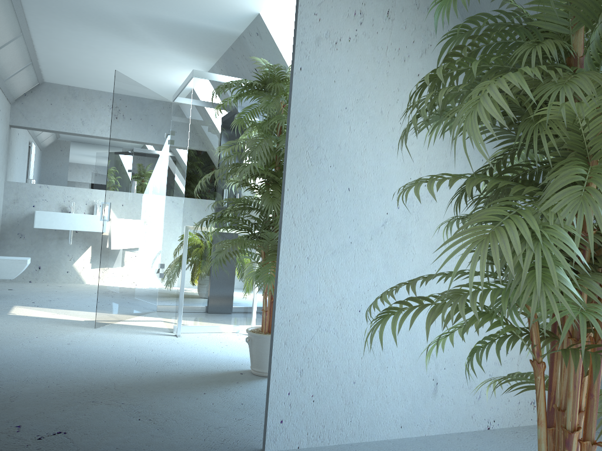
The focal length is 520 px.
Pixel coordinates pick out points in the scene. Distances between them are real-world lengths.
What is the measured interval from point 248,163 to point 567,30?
1178 millimetres

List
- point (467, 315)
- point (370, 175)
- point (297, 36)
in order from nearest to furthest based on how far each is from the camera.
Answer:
point (297, 36) < point (370, 175) < point (467, 315)

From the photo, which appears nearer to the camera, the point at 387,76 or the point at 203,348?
the point at 203,348

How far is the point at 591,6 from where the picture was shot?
114cm

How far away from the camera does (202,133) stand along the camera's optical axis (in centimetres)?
197

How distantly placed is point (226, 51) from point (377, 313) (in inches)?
49.1

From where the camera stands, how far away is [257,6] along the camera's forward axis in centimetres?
204

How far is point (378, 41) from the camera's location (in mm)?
2237

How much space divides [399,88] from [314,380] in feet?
4.28

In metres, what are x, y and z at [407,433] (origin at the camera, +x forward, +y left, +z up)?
(2.33, -0.47, -0.93)

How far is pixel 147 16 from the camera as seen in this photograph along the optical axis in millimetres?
1884

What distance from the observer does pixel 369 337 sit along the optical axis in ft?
7.37

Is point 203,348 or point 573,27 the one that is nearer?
point 573,27

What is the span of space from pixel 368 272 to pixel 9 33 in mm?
1594

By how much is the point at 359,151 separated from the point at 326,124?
187mm

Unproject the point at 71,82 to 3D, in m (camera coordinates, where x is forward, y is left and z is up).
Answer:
(1.79, 0.79, 0.49)

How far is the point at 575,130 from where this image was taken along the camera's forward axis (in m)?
1.14

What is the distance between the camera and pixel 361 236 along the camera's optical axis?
2.22m

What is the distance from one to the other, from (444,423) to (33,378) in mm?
1745

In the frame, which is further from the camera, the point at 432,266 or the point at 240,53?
the point at 432,266

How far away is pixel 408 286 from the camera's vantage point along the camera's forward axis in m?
1.36

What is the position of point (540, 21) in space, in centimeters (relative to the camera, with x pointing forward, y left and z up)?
(126, -58, 49)

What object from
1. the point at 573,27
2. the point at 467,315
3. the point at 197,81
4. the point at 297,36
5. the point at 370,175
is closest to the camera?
the point at 573,27
